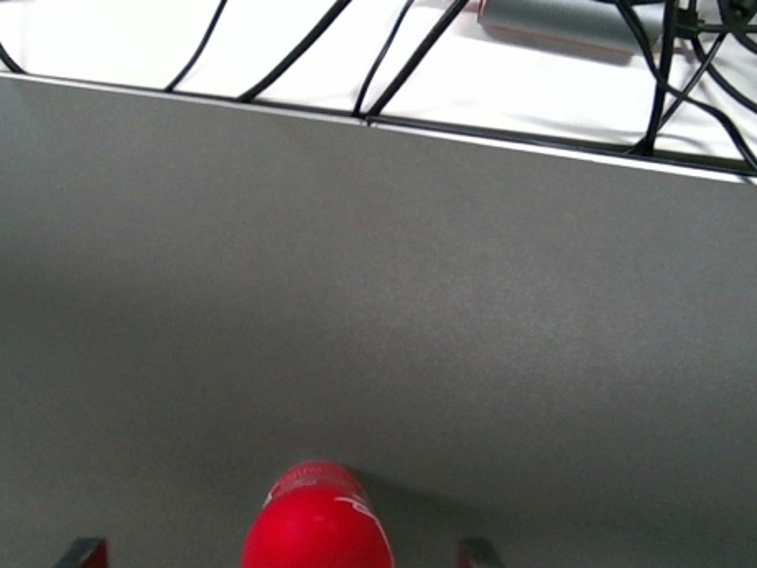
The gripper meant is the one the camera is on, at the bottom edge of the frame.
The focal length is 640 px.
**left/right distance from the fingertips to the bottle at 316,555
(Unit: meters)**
Approximately 0.010 m to the right.

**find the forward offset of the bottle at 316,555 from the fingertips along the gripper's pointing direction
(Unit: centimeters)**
Estimated 1.8 cm.

